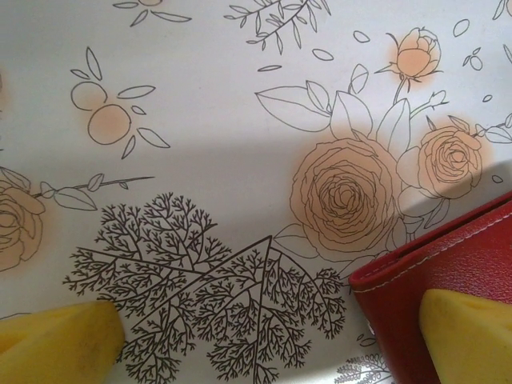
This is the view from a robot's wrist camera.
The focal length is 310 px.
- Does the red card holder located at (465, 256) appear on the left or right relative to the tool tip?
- Right
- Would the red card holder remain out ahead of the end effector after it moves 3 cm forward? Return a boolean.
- False
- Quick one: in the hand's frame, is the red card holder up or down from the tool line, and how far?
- Up 0.8 cm
